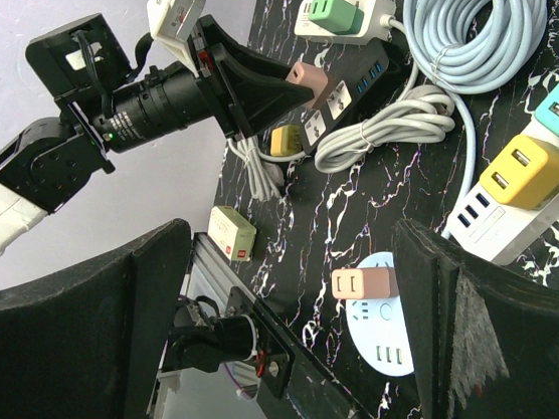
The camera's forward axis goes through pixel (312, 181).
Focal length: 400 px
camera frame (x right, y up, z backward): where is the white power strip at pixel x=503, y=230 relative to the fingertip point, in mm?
[143, -18, -128]
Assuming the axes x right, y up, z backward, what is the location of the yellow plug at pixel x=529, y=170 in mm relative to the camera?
[123, 6, -223]
